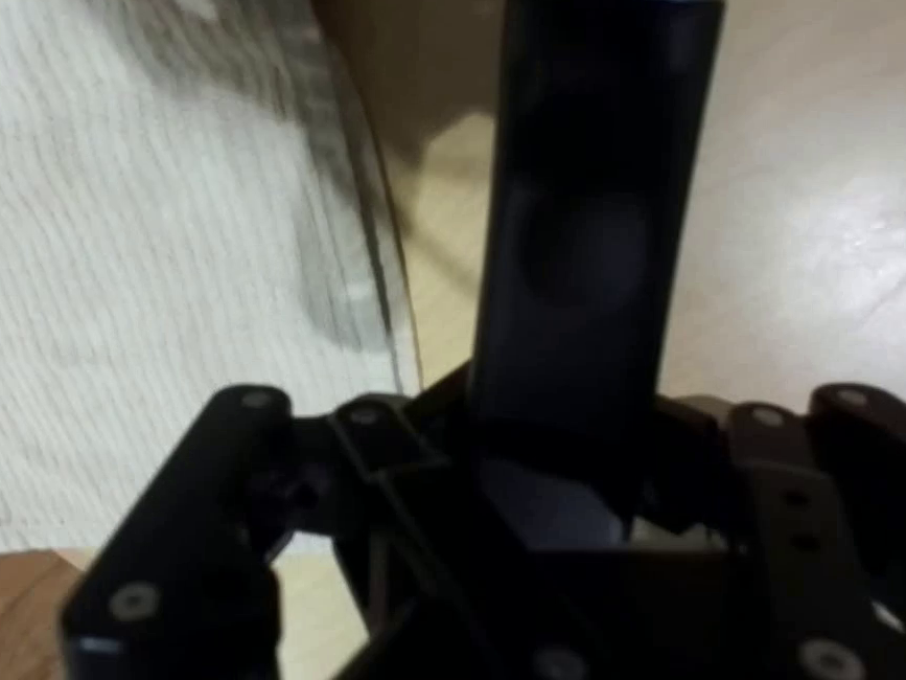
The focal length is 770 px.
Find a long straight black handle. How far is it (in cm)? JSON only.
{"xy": [607, 55], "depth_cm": 10.7}
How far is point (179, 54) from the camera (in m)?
0.208
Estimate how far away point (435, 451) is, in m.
0.115
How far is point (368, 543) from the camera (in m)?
0.120
